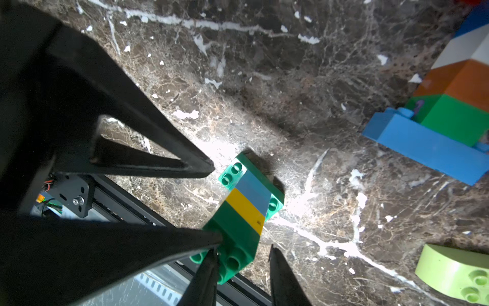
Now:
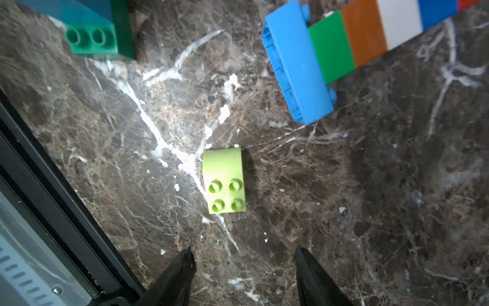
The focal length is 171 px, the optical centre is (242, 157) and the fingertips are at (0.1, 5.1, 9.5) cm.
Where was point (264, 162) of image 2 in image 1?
[426, 217]
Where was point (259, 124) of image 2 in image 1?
[399, 190]
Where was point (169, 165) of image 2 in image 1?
[337, 257]
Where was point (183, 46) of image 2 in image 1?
[305, 176]
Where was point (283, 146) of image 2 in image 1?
[439, 194]
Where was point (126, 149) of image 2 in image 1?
[299, 259]
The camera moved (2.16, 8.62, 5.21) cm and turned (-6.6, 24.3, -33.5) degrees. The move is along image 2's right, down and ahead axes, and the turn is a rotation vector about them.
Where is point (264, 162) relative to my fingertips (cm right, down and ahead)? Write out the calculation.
Same point in image 1: (426, 217)
Lens distortion: small
Corrected for the turn = (426, 217) rotated by (6.6, -24.3, 33.5) degrees = (274, 235)
Parallax in y = 235 − 162 = 73 px
Pixels from centre = 235 − 157 = 78 px
Depth = (focal length × move down − pixels from centre × move ahead) ÷ parallax = (171 × 8.62 − 78 × 5.21) ÷ 73 = (1474.02 − 406.38) ÷ 73 = 1067.64 ÷ 73 = 14.6 cm
Right of the camera = (x − centre x) × depth ÷ focal length = (264 − 242) × 14.6 ÷ 171 = 1.9 cm
Down from the camera = (y − centre y) × depth ÷ focal length = (162 − 157) × 14.6 ÷ 171 = 0.4 cm
From the fingertips = (right, down, depth) − fingertips = (1.9, 0.4, 14.6) − (0.1, 5.1, 9.5) = (1.8, -4.7, 5.1) cm
Is that point where the fingertips would close? no
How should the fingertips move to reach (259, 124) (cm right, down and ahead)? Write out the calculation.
Same point in image 1: (399, 190)
Lens distortion: small
Corrected for the turn = (399, 190) rotated by (6.6, -24.3, 33.5) degrees = (272, 211)
Parallax in y = 211 − 124 = 87 px
Pixels from centre = 211 − 157 = 54 px
Depth = (focal length × move down − pixels from centre × move ahead) ÷ parallax = (171 × 8.62 − 54 × 5.21) ÷ 87 = (1474.02 − 281.34) ÷ 87 = 1192.68 ÷ 87 = 13.7 cm
Right of the camera = (x − centre x) × depth ÷ focal length = (259 − 242) × 13.7 ÷ 171 = 1.4 cm
Down from the camera = (y − centre y) × depth ÷ focal length = (124 − 157) × 13.7 ÷ 171 = -2.6 cm
From the fingertips = (right, down, depth) − fingertips = (1.4, -2.6, 13.7) − (0.1, 5.1, 9.5) = (1.3, -7.7, 4.2) cm
Is that point where the fingertips would close? no
